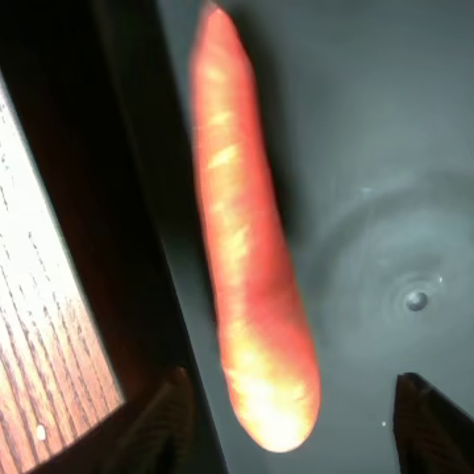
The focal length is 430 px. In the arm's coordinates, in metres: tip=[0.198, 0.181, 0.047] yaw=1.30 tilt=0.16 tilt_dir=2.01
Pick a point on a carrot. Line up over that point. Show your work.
Carrot: pixel (270, 364)
Going straight down, the gripper lands at: (280, 337)
Offset right in the picture ≈ -0.003 m
Offset up in the picture ≈ -0.006 m
Picture right, in the arm's axes = (cos(yaw), sin(yaw)) = (cos(1.30), sin(1.30)) = (0.267, 0.964)
Picture up, in the arm's axes = (-sin(yaw), cos(yaw)) = (-0.964, 0.267)
Move = offset right × picture right + offset up × picture up = -0.003 × (0.267, 0.964) + (-0.006) × (-0.964, 0.267) = (0.005, -0.004) m
New position = tip + move = (0.198, 0.181) + (0.005, -0.004) = (0.203, 0.177) m
Distance to move = √(0.005² + (-0.004)²) = 0.006 m
Lined up to begin with (within 0.02 m)? 0.006 < 0.02, so yes
